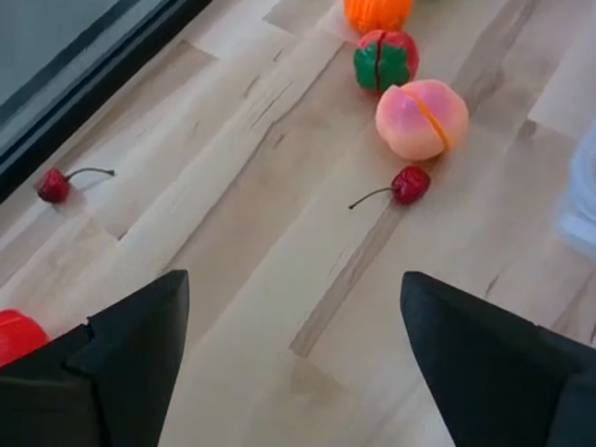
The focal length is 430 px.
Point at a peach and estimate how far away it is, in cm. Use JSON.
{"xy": [421, 111], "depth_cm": 25.6}
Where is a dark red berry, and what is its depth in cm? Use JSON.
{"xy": [409, 183], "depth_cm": 26.7}
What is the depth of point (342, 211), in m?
0.280
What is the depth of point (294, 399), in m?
0.235
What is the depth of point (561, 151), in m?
0.279
